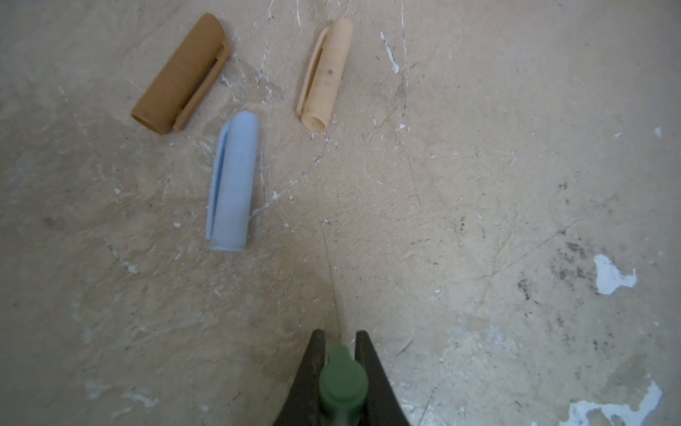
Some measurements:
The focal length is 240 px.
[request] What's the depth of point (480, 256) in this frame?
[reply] 4.9in
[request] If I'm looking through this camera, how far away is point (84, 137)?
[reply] 4.1in
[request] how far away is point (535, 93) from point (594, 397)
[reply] 6.3in
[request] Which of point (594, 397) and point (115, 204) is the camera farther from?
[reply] point (594, 397)
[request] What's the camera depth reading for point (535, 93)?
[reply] 6.0in
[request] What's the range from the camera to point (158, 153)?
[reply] 4.2in
